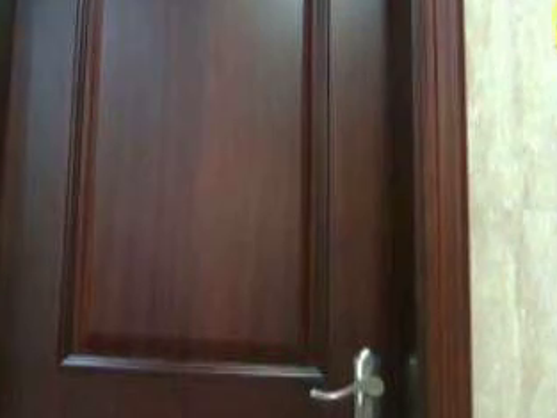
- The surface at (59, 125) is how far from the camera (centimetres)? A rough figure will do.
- I'd estimate 96 cm.
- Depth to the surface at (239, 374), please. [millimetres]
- Looks like 939 mm.
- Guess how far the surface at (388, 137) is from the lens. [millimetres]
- 1053 mm, roughly.
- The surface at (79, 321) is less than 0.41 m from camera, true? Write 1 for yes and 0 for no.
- 0
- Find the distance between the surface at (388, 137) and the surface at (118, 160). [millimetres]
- Estimated: 463 mm.
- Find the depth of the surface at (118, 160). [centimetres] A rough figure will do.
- Approximately 97 cm.
